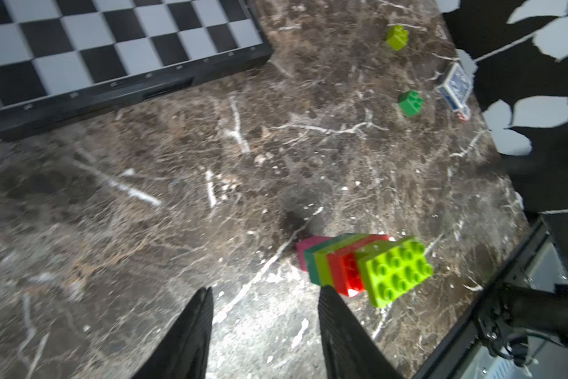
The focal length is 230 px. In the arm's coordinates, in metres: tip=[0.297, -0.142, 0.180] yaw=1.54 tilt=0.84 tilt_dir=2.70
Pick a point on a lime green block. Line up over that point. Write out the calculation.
Lime green block: pixel (394, 267)
Going straight down, the gripper lands at: (196, 260)
Gap right in the picture ≈ 0.127 m
Gap up in the picture ≈ 0.000 m
Picture right, in the arm's axes = (cos(yaw), sin(yaw)) = (cos(1.54), sin(1.54)) = (0.031, 1.000)
Picture up, in the arm's axes = (-sin(yaw), cos(yaw)) = (-1.000, 0.031)
Move = gap right * picture right + gap up * picture up = 0.127 * (0.031, 1.000) + 0.000 * (-1.000, 0.031) = (0.004, 0.127) m
New position = tip + move = (0.297, -0.142) + (0.004, 0.127) = (0.301, -0.015) m
Length of the move = sqrt(0.004^2 + 0.127^2) = 0.127 m
Lined up before the move (within 0.02 m)? 0.127 >= 0.02, so no
